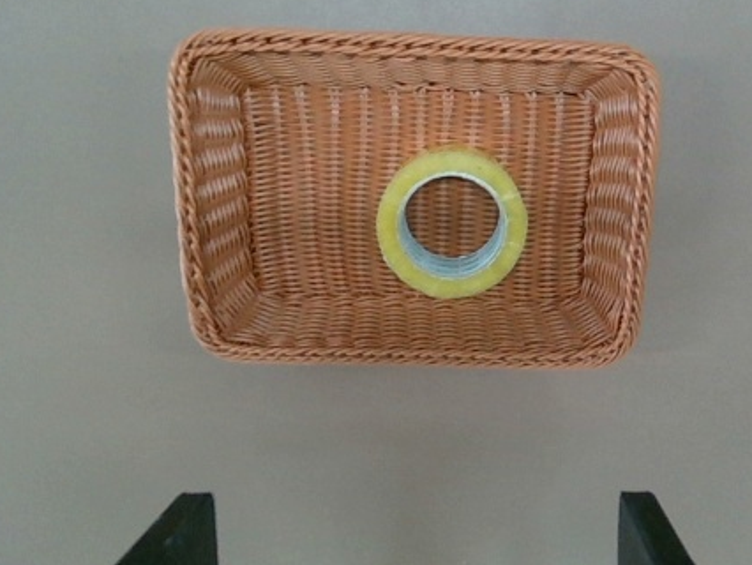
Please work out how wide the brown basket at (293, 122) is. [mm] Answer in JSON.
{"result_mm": 240}
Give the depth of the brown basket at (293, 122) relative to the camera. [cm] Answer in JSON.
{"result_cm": 53.4}
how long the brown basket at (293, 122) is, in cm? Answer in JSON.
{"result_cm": 34.3}
